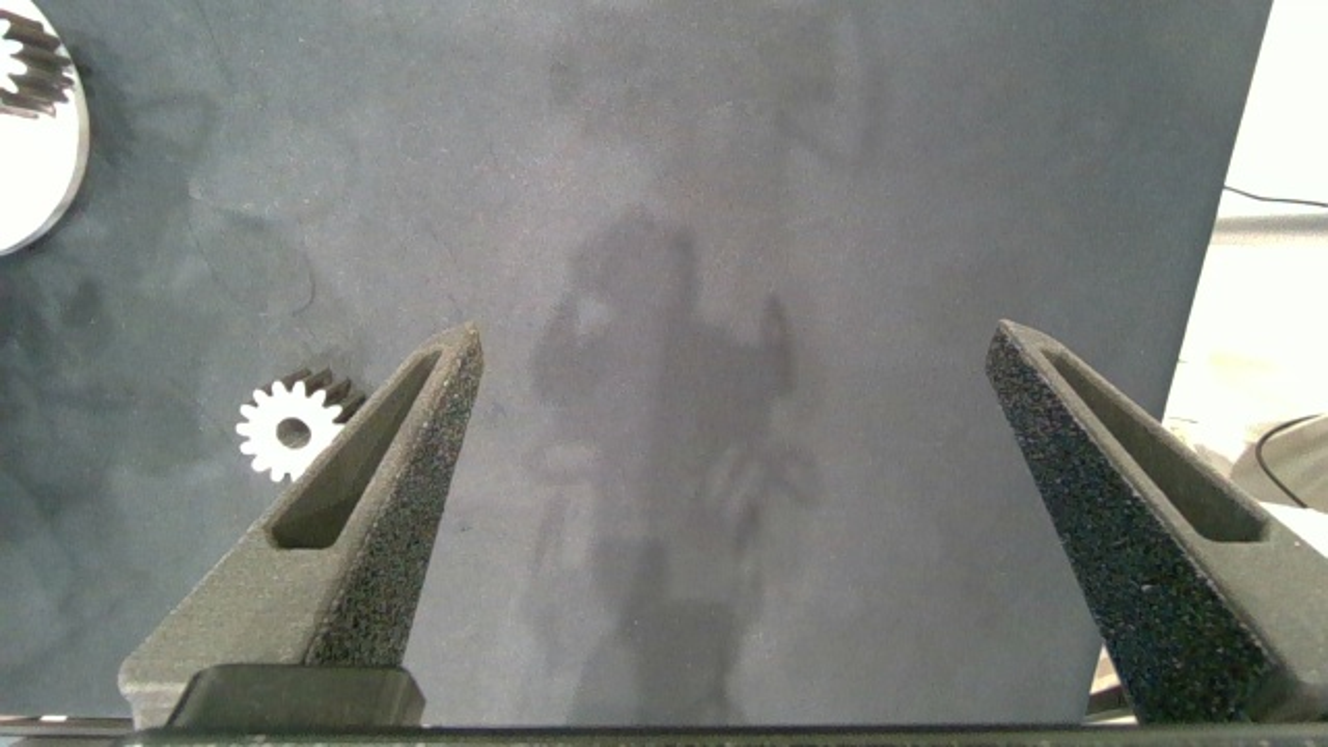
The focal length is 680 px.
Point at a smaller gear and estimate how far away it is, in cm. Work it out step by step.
Pixel: (297, 413)
Endpoints: (252, 460), (331, 375)
Apparent span = sqrt((331 - 252)**2 + (460 - 375)**2) = 116 px
True span ~ 5.2 cm
Distance = focal length * true span / apparent span = 680 * 5.2 / 116 = 30.5 cm
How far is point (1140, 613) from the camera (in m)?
0.08
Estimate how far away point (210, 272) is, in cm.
31.9
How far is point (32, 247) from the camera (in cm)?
31.1
